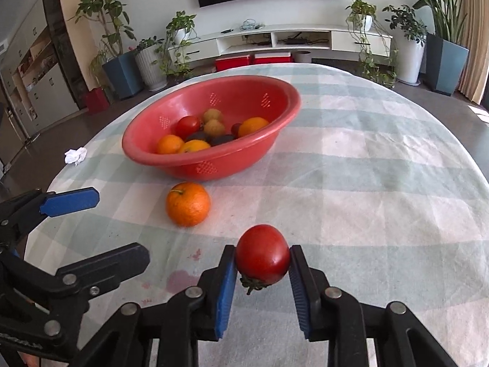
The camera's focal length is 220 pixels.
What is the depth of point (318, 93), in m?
0.333
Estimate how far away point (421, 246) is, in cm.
13.8
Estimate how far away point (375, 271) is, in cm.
13.4
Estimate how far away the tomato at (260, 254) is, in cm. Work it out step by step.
Actual span ≈ 3.0 cm
Endpoints: (249, 229), (273, 283)
Apparent span = √((273 − 249)² + (283 − 229)²) = 59 px
Distance = focal length × actual span / apparent span = 220 × 3.0 / 59 = 11.2 cm
